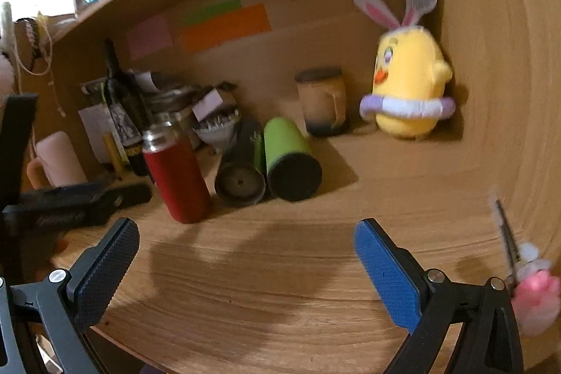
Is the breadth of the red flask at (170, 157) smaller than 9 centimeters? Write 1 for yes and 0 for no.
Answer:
1
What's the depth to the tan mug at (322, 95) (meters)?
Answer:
0.408 meters
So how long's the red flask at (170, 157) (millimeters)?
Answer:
131 millimeters
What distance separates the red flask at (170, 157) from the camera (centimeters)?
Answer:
28.4 centimeters
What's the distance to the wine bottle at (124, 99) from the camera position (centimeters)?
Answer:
44.9 centimeters
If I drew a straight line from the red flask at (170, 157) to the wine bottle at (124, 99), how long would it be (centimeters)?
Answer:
24.5 centimeters
